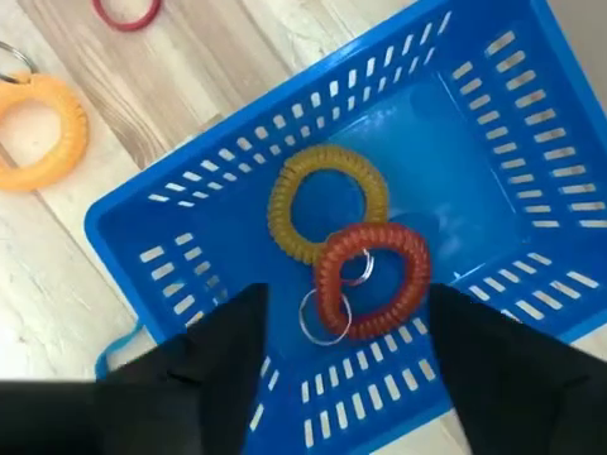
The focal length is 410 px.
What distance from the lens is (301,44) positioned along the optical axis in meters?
0.176

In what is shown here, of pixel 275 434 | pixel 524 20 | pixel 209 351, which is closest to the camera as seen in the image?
pixel 209 351

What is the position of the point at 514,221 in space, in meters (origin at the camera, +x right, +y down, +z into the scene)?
(0.092, -0.002, 0.177)

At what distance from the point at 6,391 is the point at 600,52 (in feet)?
0.734

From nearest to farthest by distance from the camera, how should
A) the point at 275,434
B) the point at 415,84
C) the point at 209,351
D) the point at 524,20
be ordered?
the point at 209,351
the point at 524,20
the point at 275,434
the point at 415,84

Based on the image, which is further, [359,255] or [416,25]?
[359,255]

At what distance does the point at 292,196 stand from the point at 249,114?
0.186ft

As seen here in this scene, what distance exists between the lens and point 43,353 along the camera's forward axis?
0.193 m

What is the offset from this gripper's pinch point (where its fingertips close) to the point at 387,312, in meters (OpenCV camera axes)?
(0.024, 0.018, 0.067)

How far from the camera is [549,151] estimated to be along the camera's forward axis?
0.465ft

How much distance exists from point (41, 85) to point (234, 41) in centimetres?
8.6

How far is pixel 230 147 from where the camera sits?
0.133 m

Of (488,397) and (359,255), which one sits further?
(359,255)

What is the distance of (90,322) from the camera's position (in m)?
0.191

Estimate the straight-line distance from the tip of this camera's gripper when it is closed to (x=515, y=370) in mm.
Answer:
48

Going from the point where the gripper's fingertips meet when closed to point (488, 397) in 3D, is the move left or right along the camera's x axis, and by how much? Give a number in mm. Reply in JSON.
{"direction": "right", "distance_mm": 22}

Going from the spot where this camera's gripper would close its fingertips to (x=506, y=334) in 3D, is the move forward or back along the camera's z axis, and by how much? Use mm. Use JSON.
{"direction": "back", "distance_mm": 35}

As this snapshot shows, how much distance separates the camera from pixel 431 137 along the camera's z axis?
0.175 m

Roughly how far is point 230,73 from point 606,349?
0.211m

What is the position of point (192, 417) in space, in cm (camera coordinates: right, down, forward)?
(-1.5, 2.6, 5.7)

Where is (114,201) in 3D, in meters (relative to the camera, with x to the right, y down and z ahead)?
(-0.057, -0.008, 0.126)

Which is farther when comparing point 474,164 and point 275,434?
point 474,164

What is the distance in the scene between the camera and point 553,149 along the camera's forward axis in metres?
0.141

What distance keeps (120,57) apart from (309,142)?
9.0cm

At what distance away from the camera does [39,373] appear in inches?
7.63

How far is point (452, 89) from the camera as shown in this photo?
171mm

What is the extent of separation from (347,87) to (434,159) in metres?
0.059
